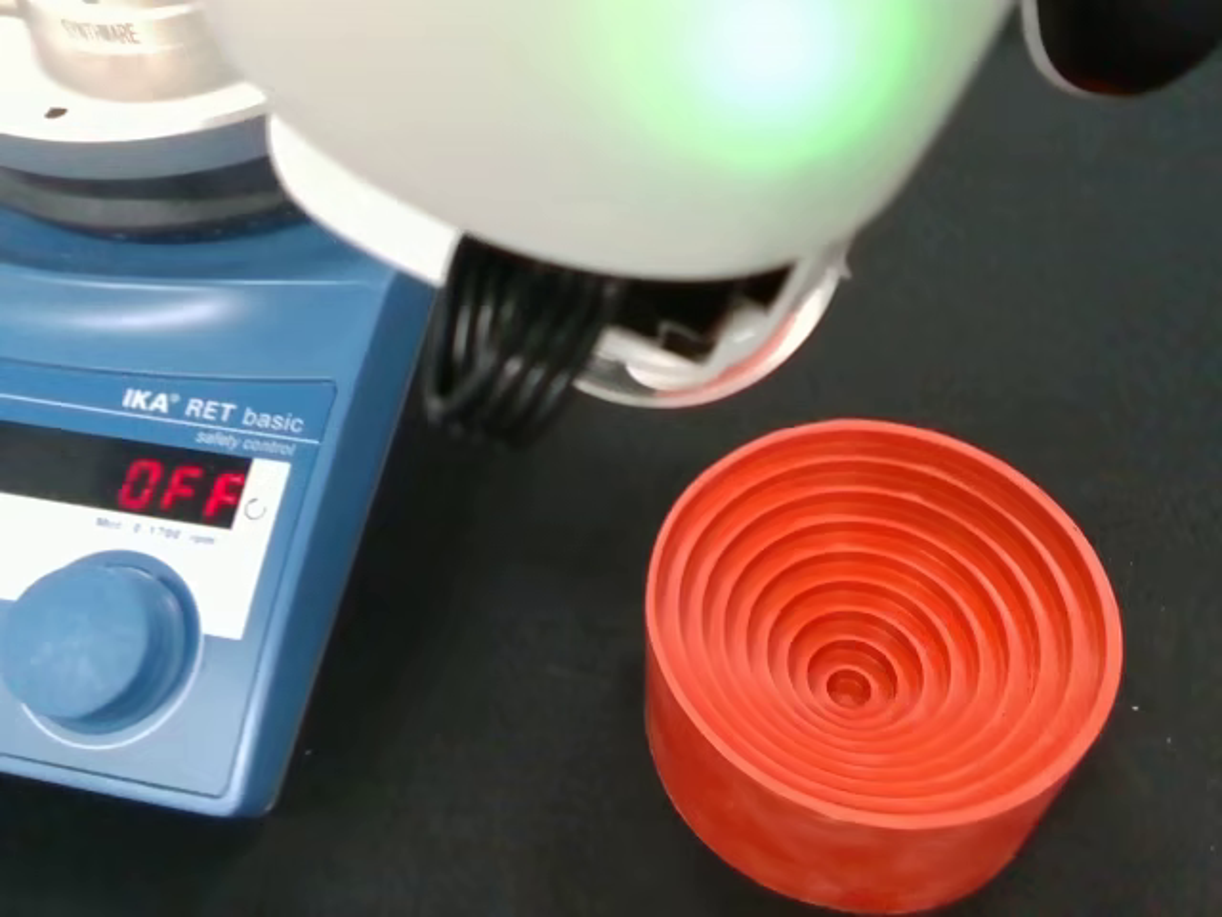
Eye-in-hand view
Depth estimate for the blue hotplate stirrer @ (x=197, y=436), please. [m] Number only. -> 0.262
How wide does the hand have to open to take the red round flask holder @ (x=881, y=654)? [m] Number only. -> 0.091
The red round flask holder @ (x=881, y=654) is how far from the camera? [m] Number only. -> 0.269
